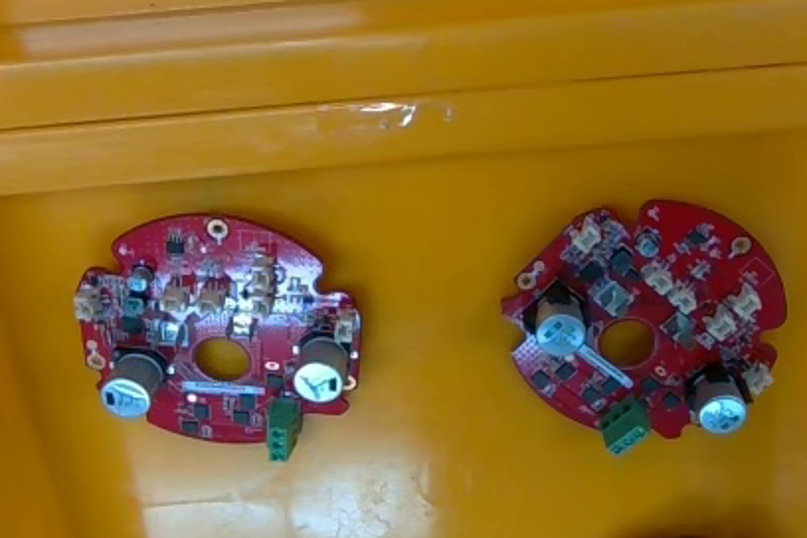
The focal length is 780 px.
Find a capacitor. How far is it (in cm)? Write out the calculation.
Location: (129, 386)
Edge pixels: (117, 413), (146, 355)
Span in the image = sqrt((146 - 117)^2 + (413 - 355)^2) = 65 px
Physical span: about 2.0 cm
Depth = focal length * physical span / span in the image = 780 * 2.0 / 65 = 24.0 cm
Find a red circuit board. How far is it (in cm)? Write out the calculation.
Location: (681, 273)
Edge pixels: (514, 296), (762, 332)
Span in the image = sqrt((762 - 514)^2 + (332 - 296)^2) = 251 px
Physical span: about 8.4 cm
Depth = focal length * physical span / span in the image = 780 * 8.4 / 251 = 26.1 cm
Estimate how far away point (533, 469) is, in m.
0.29
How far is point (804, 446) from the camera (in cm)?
29.2
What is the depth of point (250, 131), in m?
0.18
